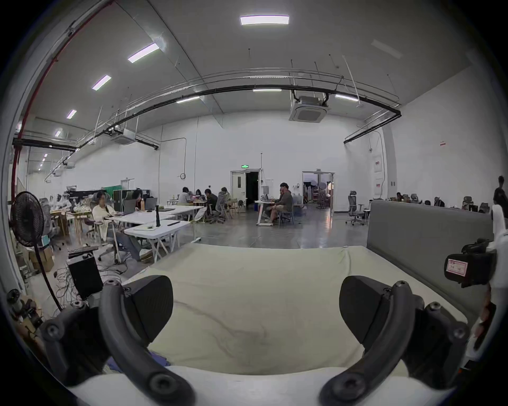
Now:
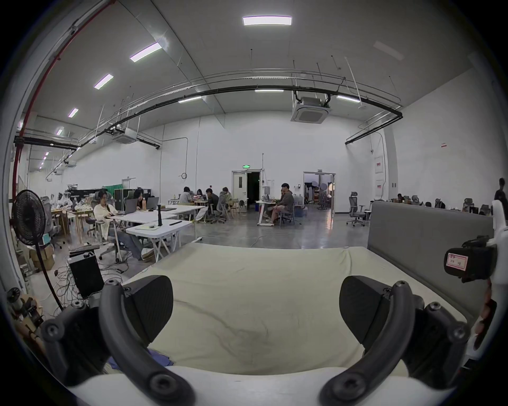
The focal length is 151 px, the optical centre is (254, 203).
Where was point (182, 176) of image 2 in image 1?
[181, 176]
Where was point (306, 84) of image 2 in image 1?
[304, 83]
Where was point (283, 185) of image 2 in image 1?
[282, 185]
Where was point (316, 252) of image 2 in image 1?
[316, 251]
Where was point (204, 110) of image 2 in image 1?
[203, 110]
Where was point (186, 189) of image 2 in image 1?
[184, 189]
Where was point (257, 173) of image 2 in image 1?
[256, 173]
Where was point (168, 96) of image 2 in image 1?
[166, 96]
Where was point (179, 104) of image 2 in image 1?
[177, 104]
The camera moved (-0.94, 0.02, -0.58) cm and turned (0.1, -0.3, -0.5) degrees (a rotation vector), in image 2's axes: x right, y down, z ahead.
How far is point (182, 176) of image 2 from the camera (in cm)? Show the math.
Same point in image 1: (181, 176)
Lens distortion: too large to triangulate
Estimated depth ≈ 756.4 cm
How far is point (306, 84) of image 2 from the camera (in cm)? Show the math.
Same point in image 1: (304, 83)
Lens distortion: too large to triangulate
Estimated depth ≈ 414.5 cm
